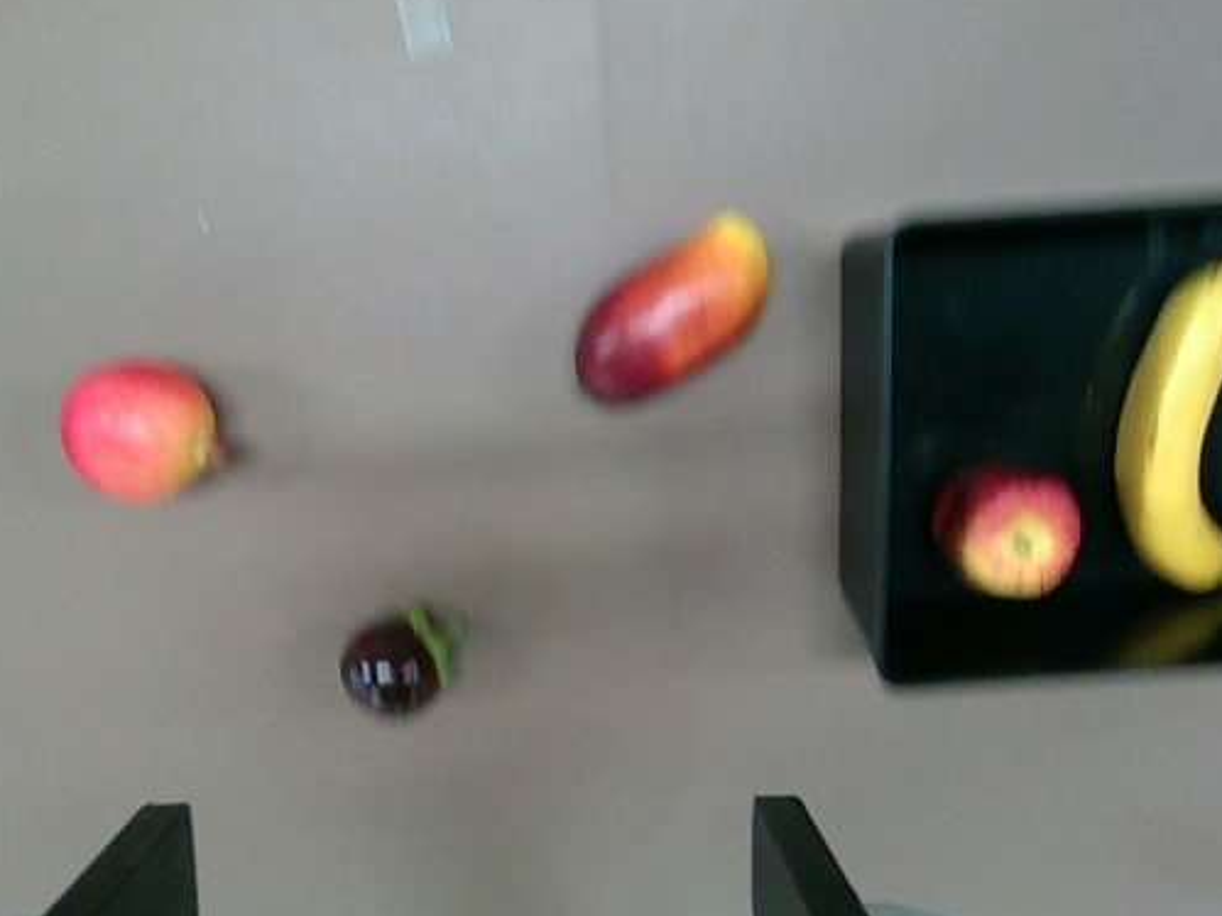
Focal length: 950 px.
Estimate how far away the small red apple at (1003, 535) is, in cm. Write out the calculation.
Physical size ~ 7.3 cm
Edges: (990, 594), (1020, 465)
Size in pixels = sqrt((1020 - 990)**2 + (594 - 465)**2) = 132 px
Depth = focal length * physical size / size in pixels = 950 * 7.3 / 132 = 52.5 cm
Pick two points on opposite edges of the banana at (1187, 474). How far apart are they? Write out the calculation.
Physical size ~ 18.0 cm
Edges: (1174, 289), (1196, 592)
Size in pixels = sqrt((1196 - 1174)**2 + (592 - 289)**2) = 304 px
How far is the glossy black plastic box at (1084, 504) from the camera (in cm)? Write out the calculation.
Physical size ~ 24.6 cm
Edges: (1066, 212), (1095, 667)
Size in pixels = sqrt((1095 - 1066)**2 + (667 - 212)**2) = 456 px
Depth = focal length * physical size / size in pixels = 950 * 24.6 / 456 = 51.2 cm
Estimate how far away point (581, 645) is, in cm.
58.7
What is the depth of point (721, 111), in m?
0.506
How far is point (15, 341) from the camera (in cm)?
54.1
